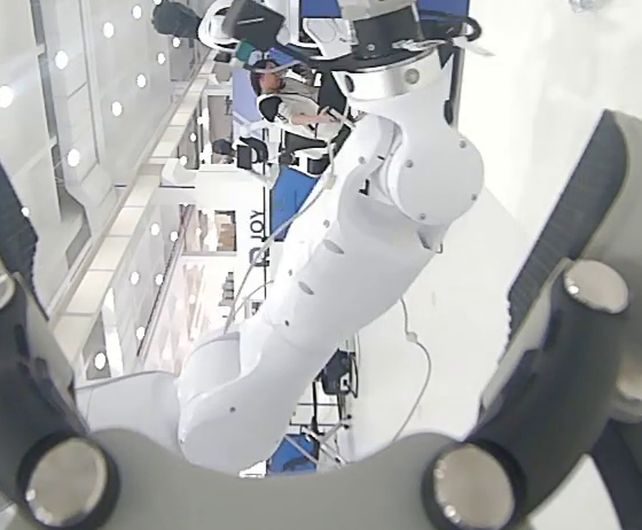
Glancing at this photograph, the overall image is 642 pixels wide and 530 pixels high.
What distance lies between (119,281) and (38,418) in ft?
19.317

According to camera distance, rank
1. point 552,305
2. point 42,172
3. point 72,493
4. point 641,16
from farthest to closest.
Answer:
point 42,172, point 641,16, point 552,305, point 72,493

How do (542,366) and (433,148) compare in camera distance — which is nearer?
(542,366)

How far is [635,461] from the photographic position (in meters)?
0.087

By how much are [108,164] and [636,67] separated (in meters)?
6.220

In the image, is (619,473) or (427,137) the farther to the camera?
(427,137)

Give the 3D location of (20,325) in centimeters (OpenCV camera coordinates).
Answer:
(-4.4, 0.9, 8.2)

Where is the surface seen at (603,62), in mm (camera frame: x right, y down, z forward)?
(215, -150, 416)

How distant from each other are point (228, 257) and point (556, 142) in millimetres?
5340

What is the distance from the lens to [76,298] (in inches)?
214.89

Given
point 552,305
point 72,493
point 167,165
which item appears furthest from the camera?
point 167,165

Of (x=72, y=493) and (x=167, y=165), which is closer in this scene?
(x=72, y=493)

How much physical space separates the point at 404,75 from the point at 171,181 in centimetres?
574.9

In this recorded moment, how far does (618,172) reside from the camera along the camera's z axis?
8.9 centimetres

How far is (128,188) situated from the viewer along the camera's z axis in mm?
6080

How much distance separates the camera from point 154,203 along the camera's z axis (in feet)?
19.184

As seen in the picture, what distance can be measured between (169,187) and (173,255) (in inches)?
28.21

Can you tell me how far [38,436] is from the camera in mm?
71

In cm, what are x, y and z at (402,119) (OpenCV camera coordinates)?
(6.3, -10.3, 39.9)

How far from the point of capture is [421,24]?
39.3 centimetres

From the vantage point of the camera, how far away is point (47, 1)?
184.09 inches

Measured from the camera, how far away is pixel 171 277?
5856 mm
